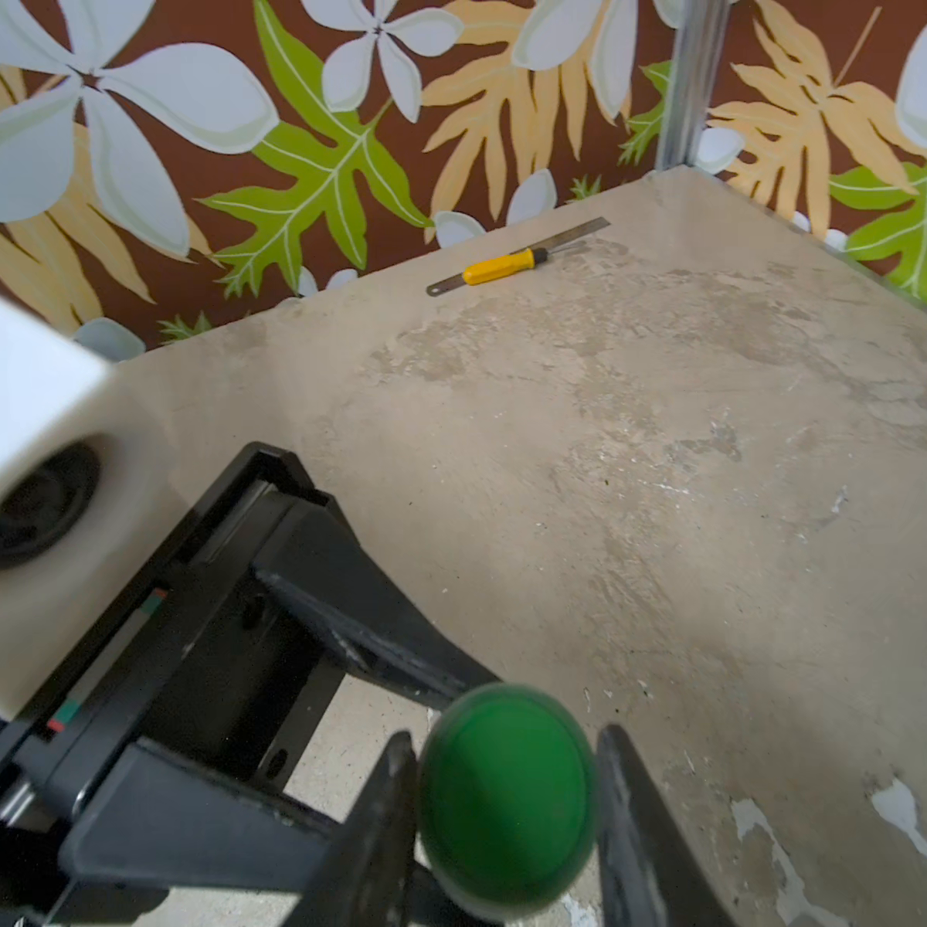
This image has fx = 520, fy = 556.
Estimate the distance between the fingertips and the green lid.
Answer:
Around 5 mm, I'd say.
